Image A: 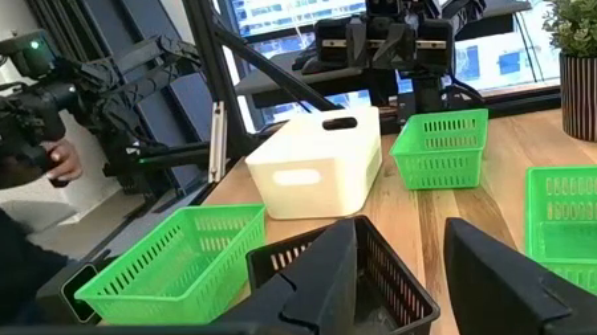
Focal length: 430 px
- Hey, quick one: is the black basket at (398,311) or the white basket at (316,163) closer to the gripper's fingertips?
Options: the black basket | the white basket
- the black basket
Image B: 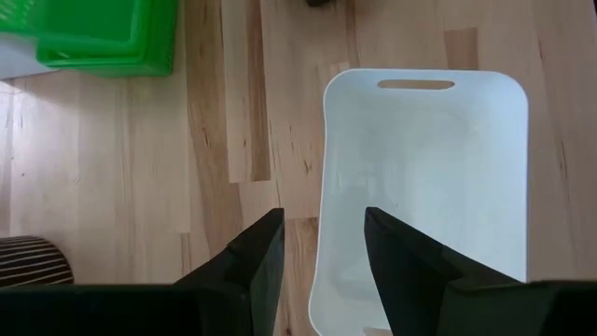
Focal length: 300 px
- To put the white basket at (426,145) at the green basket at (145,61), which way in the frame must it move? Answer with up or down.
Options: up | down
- up
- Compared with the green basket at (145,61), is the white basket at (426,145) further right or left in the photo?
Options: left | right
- right
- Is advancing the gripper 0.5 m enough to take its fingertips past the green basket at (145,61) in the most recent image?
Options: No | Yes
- Yes
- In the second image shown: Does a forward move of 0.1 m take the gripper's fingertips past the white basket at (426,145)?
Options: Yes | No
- No
